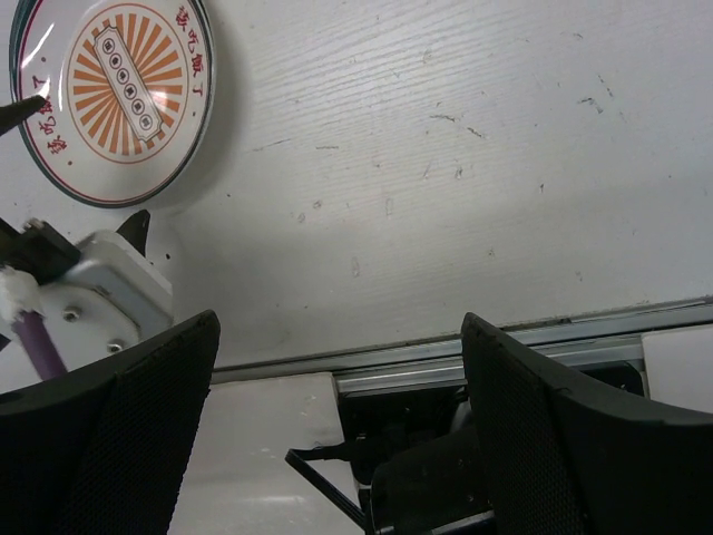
The lateral offset of the plate at column 123, row 71 from the gripper fingertips is 169 mm to the left.
